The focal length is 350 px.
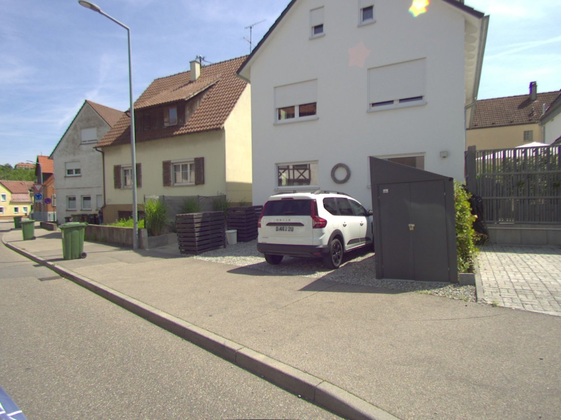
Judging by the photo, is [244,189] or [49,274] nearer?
[49,274]

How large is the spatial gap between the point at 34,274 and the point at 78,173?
26.2m

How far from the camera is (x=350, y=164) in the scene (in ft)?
40.7

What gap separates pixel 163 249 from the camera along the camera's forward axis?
11847 mm

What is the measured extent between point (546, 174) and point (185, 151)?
14.7m

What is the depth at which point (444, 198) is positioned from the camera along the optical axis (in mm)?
5594

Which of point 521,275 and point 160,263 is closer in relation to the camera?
point 521,275

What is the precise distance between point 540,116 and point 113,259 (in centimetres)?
3147

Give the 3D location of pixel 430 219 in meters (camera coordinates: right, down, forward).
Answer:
(2.37, 0.15, 5.67)

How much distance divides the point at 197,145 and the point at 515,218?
13.6 meters

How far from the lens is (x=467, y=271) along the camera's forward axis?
5548 mm

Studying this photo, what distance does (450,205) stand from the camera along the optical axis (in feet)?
18.2

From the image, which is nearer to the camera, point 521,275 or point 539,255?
point 521,275

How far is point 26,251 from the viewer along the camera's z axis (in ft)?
41.4

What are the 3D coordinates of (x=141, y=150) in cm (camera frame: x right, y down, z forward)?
(-786, -328, 1938)

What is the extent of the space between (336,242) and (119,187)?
55.2 feet

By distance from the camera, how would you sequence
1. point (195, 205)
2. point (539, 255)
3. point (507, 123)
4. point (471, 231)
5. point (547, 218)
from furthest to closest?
1. point (507, 123)
2. point (195, 205)
3. point (547, 218)
4. point (539, 255)
5. point (471, 231)

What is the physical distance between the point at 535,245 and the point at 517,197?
45.3 inches

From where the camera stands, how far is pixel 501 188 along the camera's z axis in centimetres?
885

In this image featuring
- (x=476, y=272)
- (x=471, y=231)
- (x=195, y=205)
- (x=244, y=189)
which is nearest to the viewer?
(x=476, y=272)

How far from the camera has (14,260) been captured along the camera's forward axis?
10995mm

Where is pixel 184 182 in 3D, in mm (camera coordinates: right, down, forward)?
(-5150, -1436, 18464)

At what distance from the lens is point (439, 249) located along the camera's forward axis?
563 cm
